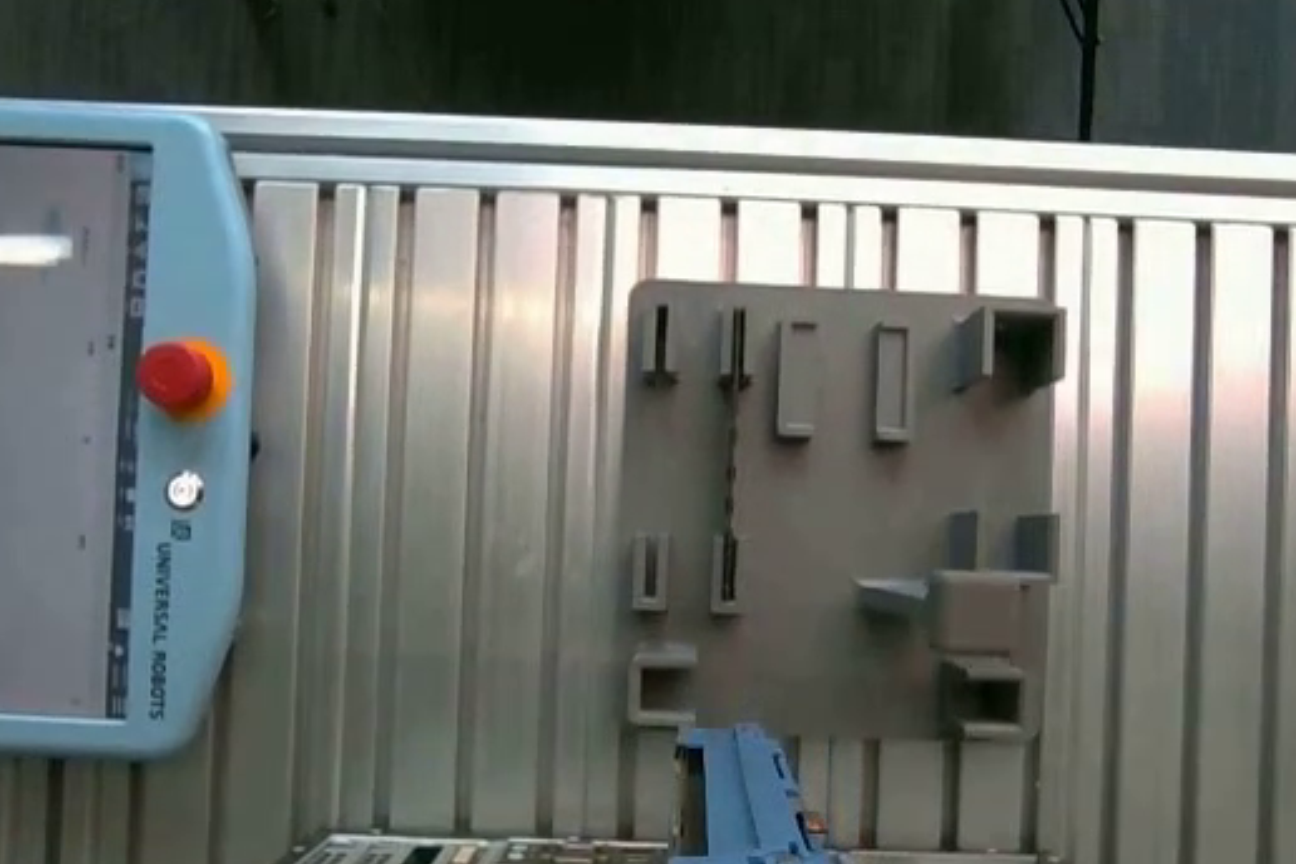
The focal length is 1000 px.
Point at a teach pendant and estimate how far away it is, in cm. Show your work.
Pixel: (33, 428)
Opposite edges: (70, 104), (70, 754)
Span in the image = 754 - 104 = 650 px
Actual span ~ 29.3 cm
Depth = focal length * actual span / span in the image = 1000 * 29.3 / 650 = 45.1 cm
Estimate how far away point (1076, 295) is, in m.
0.492
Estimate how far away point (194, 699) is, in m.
0.444
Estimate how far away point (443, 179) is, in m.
0.485
